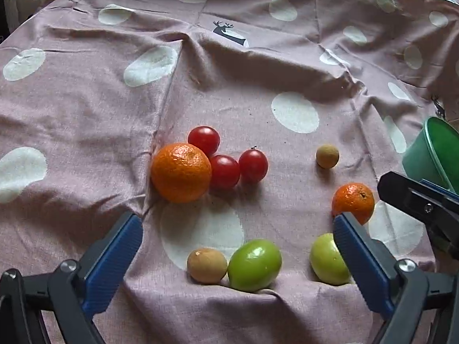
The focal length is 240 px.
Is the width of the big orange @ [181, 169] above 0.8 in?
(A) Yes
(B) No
(A)
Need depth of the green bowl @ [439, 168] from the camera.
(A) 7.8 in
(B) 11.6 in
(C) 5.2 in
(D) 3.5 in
(A)
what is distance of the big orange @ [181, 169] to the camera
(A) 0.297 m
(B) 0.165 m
(B)
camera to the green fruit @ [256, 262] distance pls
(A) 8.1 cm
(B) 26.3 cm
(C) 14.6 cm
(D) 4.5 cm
(C)
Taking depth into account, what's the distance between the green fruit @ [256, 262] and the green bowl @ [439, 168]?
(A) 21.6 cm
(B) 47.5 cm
(A)
